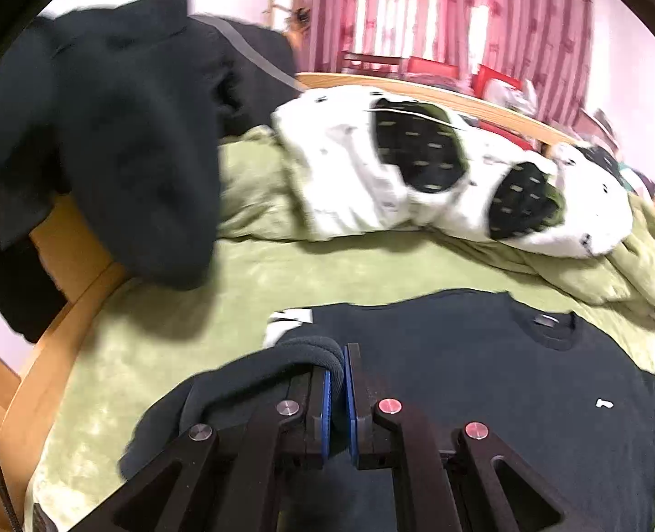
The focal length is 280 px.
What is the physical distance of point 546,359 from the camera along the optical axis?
0.288 m

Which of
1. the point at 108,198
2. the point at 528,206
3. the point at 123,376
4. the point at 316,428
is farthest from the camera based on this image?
the point at 528,206

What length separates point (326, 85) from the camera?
2.164 feet

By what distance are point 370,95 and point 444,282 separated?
325 millimetres

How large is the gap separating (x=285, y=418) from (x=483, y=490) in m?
0.054

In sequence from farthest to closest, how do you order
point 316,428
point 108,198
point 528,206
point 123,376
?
point 528,206 → point 123,376 → point 108,198 → point 316,428

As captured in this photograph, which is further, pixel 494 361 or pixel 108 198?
pixel 494 361

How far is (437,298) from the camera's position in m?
0.368

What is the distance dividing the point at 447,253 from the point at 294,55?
0.623 m

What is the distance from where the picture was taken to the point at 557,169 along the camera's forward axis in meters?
0.382

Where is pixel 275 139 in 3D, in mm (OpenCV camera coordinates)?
(-84, -203, 416)

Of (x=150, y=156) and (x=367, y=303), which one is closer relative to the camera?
(x=150, y=156)

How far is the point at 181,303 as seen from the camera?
0.346 m

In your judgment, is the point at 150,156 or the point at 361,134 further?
the point at 361,134

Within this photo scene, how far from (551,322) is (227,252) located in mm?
540

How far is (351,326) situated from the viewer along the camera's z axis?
0.322 metres

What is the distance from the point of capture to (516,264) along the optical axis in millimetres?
430

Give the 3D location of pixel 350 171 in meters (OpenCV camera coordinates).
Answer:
(0.033, -0.141, 0.400)

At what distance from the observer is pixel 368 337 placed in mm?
311

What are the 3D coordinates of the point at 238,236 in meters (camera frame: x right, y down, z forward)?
(-0.152, -0.051, 0.462)

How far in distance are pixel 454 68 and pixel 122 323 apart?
6.889ft

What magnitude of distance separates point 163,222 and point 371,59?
1.964m

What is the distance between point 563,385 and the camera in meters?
0.254
